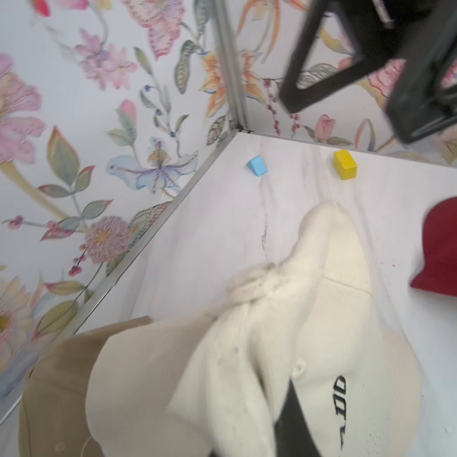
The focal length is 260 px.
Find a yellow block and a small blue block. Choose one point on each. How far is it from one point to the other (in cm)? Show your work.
Yellow block: at (345, 164), depth ~ 54.6 cm
Small blue block: at (256, 164), depth ~ 59.1 cm
Offset across the image ~ 19.1 cm
Depth offset = 59.1 - 54.6 = 4.5 cm
Straight-line distance = sqrt(offset across the image**2 + depth offset**2) = sqrt(19.1**2 + 4.5**2) = 19.6 cm
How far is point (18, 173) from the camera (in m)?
0.35
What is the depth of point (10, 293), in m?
0.37
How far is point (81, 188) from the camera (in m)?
0.43
